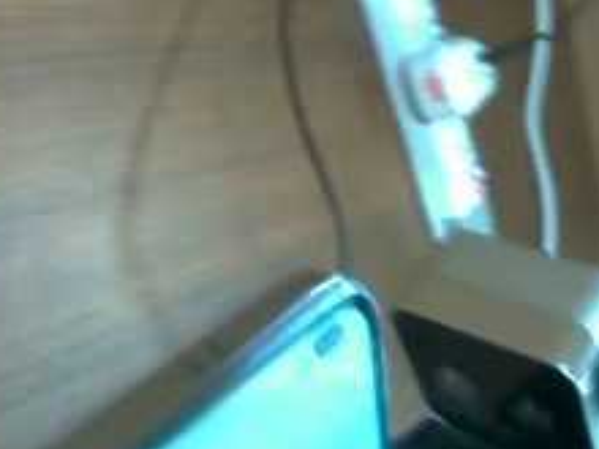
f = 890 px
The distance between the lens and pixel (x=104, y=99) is forty centimetres.
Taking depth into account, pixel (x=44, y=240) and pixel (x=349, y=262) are twenty-one centimetres apart.
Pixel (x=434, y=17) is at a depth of sixty-one centimetres.
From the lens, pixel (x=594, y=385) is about fifteen centimetres away.
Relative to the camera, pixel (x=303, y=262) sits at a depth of fifty centimetres.
